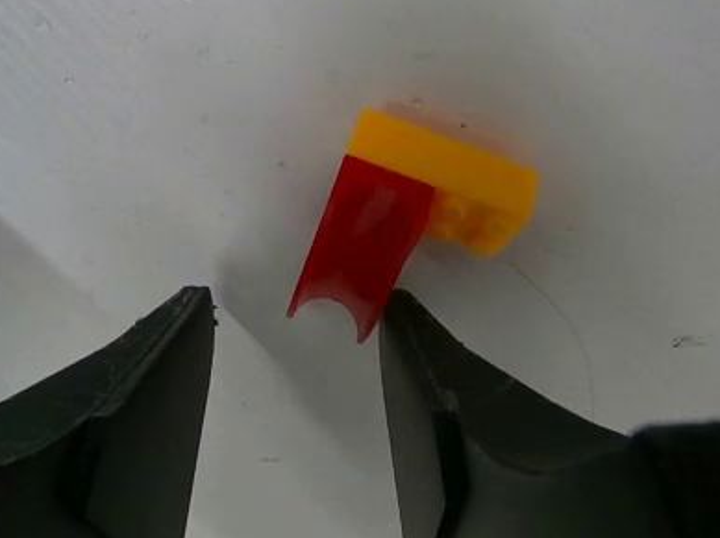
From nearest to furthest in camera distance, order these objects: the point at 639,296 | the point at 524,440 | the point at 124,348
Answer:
the point at 524,440
the point at 124,348
the point at 639,296

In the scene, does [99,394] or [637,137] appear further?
[637,137]

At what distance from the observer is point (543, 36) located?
0.380ft

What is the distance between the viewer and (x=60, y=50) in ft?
0.423

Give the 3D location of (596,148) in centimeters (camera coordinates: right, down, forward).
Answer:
(4.0, -2.1, 12.5)

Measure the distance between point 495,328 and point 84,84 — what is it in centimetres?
9.4

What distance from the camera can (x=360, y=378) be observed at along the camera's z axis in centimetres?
16.3

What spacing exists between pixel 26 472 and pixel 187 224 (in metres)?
0.091

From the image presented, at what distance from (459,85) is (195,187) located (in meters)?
0.055

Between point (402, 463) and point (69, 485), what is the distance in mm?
59

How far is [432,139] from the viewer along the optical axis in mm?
116

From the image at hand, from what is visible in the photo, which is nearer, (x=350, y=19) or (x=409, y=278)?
(x=350, y=19)

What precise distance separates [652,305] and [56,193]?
12.1 cm

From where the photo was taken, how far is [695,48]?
0.373 ft

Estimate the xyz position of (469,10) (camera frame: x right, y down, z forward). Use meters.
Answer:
(0.017, -0.042, 0.115)

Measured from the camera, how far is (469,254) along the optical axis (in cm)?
14.1

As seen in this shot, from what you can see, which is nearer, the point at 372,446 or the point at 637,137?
the point at 637,137

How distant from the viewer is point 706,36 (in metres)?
0.113

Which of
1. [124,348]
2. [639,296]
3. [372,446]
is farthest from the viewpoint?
[372,446]

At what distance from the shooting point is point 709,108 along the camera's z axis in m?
0.119

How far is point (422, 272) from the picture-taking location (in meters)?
0.145

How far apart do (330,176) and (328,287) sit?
0.021 meters

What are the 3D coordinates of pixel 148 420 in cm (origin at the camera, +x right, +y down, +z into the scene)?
(-2.8, 2.0, 9.7)
